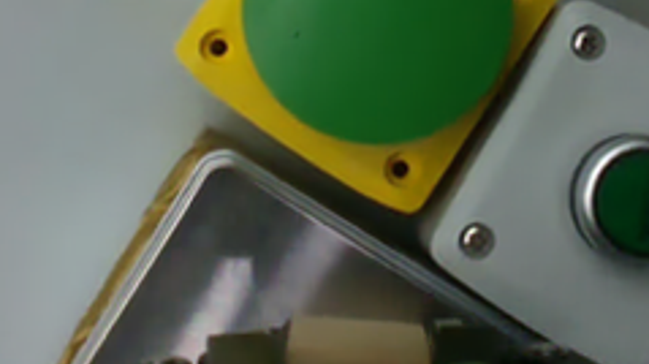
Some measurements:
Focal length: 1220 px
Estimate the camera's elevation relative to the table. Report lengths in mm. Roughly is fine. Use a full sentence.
The camera is 346 mm above the table.
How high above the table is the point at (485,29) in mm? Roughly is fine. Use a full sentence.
Measured up from the table, the point at (485,29) is at 84 mm.
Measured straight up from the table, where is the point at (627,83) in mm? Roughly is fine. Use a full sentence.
Relative to the table, the height of the point at (627,83) is 72 mm.
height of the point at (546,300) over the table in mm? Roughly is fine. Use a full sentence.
Relative to the table, the height of the point at (546,300) is 71 mm.
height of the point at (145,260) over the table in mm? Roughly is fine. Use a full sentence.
Measured up from the table, the point at (145,260) is at 63 mm.
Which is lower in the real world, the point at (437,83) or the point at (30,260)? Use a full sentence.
Of the point at (437,83) and the point at (30,260), the point at (30,260) is lower.
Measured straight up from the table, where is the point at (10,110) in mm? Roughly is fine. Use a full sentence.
Relative to the table, the height of the point at (10,110) is 0 mm.
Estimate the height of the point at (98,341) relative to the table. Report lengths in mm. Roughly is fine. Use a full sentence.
The point at (98,341) is 63 mm above the table.
